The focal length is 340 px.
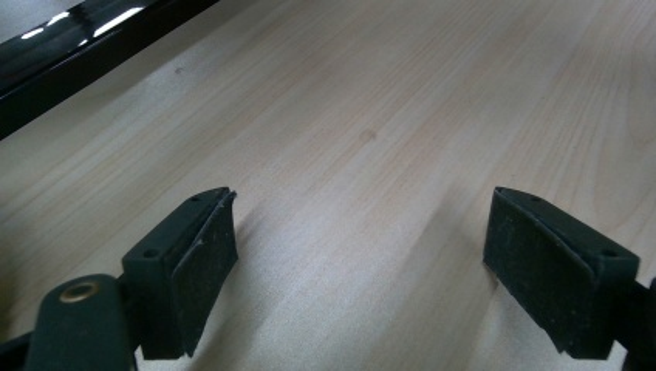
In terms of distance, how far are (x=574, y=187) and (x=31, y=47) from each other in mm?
209

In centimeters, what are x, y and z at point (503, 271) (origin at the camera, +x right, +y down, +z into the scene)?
(4.5, 2.2, 8.5)

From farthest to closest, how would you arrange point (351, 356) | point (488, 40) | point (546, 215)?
point (488, 40), point (351, 356), point (546, 215)

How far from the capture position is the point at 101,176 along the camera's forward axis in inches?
4.61

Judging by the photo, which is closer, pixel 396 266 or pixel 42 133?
pixel 396 266

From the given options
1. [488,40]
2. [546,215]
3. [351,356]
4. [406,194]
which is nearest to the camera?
[546,215]

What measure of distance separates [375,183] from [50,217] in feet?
0.357

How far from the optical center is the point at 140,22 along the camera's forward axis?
143 mm

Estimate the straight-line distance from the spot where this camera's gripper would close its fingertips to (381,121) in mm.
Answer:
38

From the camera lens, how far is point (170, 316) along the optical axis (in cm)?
6.2

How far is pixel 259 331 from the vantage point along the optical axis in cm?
9.4

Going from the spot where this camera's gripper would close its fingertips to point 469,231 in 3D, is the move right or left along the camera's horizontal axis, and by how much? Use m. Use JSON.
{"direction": "right", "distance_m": 0.036}

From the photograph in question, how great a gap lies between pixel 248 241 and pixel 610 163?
0.131m

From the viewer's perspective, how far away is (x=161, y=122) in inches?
5.07

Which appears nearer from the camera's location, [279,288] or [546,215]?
[546,215]

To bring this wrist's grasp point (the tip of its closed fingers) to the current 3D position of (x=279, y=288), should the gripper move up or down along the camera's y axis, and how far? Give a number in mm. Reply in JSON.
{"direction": "down", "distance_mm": 23}

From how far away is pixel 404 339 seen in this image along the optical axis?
93 millimetres

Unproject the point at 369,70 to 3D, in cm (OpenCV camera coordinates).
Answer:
(1.7, -5.0, 14.4)

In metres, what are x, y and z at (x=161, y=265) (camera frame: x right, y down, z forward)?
(-0.030, 0.014, 0.060)

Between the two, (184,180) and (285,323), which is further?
(184,180)

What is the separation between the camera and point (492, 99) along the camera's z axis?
0.445 feet

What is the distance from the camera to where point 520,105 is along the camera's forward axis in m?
0.134

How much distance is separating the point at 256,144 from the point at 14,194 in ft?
0.271

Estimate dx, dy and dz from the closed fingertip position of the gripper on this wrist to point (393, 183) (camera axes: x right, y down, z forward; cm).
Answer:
(1.3, -0.8, 0.4)

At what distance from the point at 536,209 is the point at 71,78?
16.5 centimetres

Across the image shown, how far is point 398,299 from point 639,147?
109 mm

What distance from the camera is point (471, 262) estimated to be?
0.104 meters
